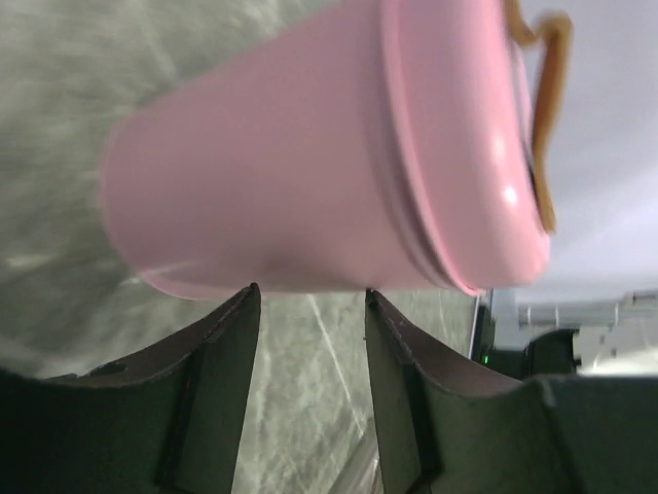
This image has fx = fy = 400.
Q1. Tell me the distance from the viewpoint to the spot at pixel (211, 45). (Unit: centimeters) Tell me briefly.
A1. Around 23.6 cm.

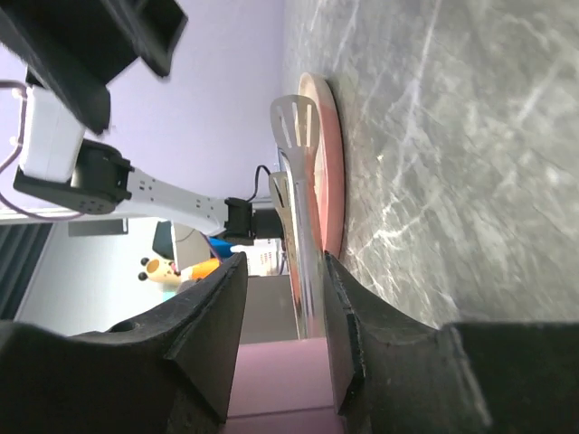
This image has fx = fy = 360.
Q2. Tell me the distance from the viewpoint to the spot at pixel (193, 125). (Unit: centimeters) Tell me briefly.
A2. Around 88.2 cm.

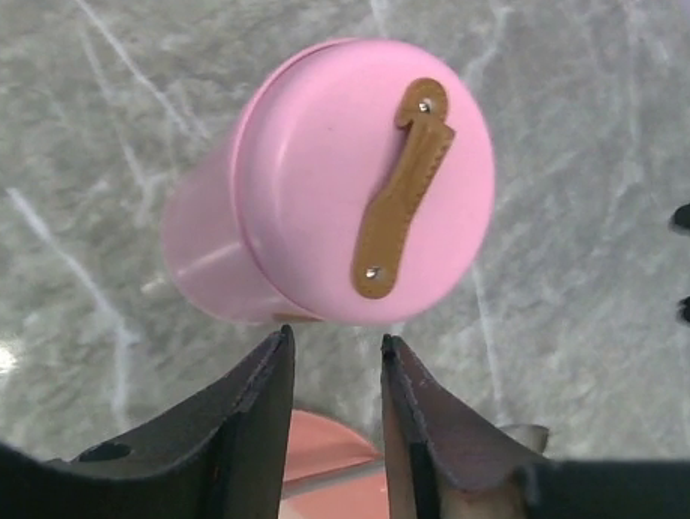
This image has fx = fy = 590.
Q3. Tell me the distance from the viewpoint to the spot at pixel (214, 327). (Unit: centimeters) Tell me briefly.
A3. Around 34.7 cm.

